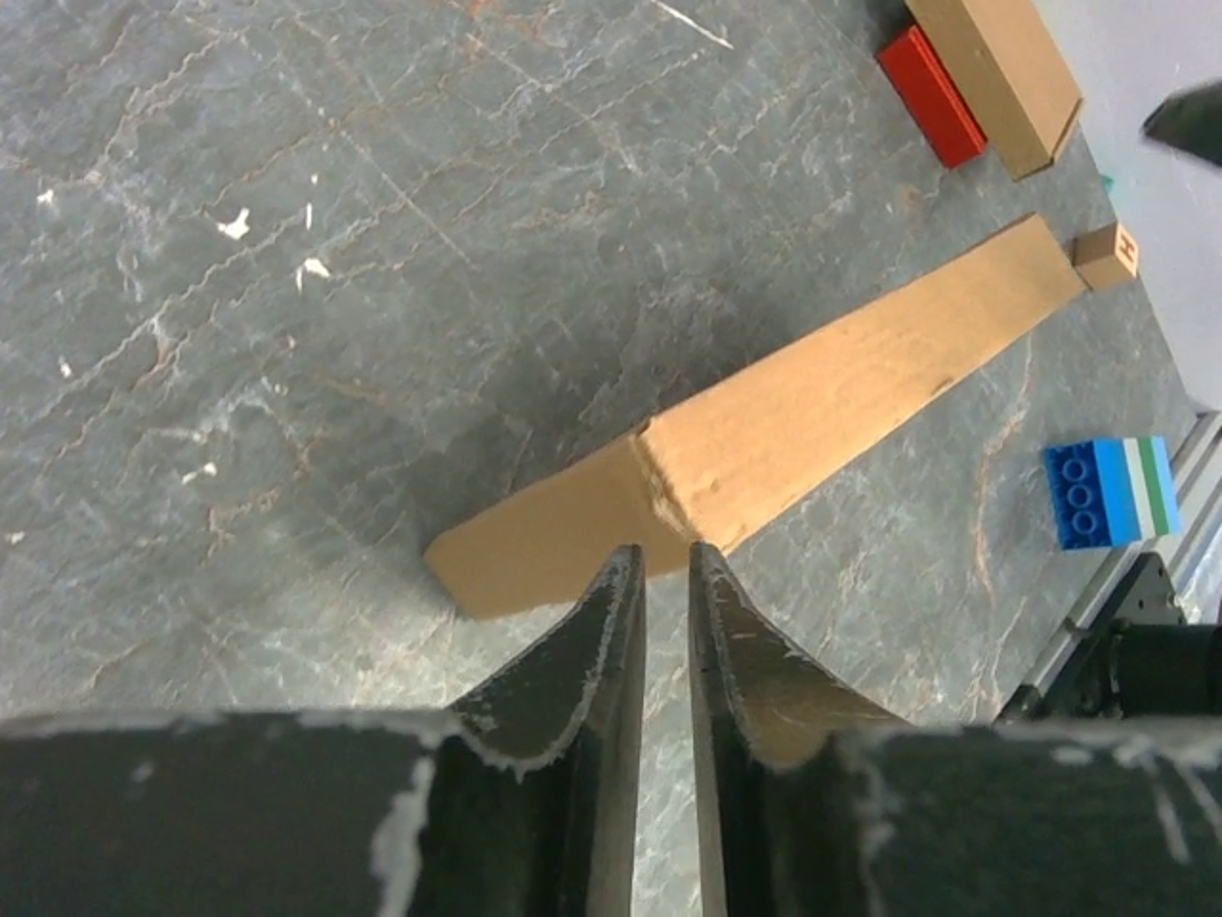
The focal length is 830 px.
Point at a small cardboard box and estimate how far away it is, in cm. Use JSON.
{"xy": [694, 478], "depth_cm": 16.8}
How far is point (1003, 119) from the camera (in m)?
0.47
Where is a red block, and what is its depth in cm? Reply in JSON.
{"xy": [913, 67], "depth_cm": 46.3}
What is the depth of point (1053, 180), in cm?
58.0
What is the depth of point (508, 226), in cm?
30.8
